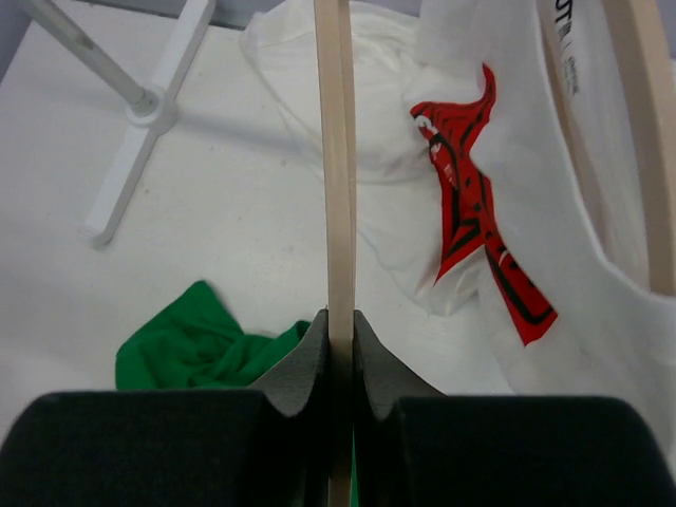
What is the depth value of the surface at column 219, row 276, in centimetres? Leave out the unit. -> 47.8
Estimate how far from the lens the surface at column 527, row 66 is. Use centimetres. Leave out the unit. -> 20.1
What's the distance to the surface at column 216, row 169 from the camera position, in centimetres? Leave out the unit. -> 50.8
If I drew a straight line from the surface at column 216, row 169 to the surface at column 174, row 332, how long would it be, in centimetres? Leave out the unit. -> 20.0
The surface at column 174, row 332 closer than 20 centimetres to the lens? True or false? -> False
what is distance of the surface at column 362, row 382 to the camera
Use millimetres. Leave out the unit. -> 86
